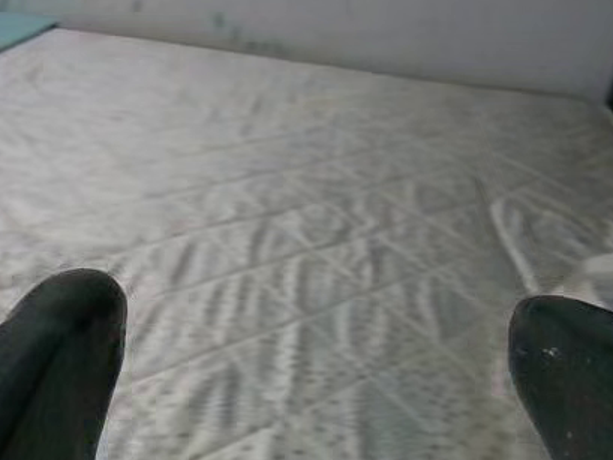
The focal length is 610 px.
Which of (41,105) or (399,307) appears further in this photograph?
(41,105)

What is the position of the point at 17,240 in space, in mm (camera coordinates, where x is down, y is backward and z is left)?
(12, -686, 331)

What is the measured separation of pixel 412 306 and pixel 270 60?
81.9 centimetres

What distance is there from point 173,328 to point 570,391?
541mm

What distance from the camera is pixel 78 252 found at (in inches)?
26.77

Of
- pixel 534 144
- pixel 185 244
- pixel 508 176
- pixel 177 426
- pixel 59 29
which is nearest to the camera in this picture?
pixel 177 426

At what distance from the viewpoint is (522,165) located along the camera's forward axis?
3.374 ft

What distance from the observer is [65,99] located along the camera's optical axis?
103.9 centimetres

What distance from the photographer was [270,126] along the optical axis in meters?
1.039

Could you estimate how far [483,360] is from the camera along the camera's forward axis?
61.5 centimetres

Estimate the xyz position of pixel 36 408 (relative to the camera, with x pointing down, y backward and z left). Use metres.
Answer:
(0.020, -0.066, 0.030)

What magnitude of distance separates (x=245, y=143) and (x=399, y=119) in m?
0.317

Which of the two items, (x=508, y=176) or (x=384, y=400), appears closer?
(x=384, y=400)

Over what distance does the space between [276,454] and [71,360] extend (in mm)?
439

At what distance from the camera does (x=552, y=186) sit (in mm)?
973

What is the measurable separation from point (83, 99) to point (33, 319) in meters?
1.057

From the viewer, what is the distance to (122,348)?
0.333 ft

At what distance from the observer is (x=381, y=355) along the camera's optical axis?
1.967 ft

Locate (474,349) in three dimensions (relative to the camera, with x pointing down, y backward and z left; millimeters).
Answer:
(124, -627, -173)

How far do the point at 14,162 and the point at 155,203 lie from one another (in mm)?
225

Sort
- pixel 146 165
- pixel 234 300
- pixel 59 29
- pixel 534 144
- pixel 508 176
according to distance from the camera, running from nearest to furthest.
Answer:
1. pixel 234 300
2. pixel 146 165
3. pixel 508 176
4. pixel 534 144
5. pixel 59 29

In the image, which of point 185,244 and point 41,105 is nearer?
point 185,244

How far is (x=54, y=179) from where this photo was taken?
32.04 inches
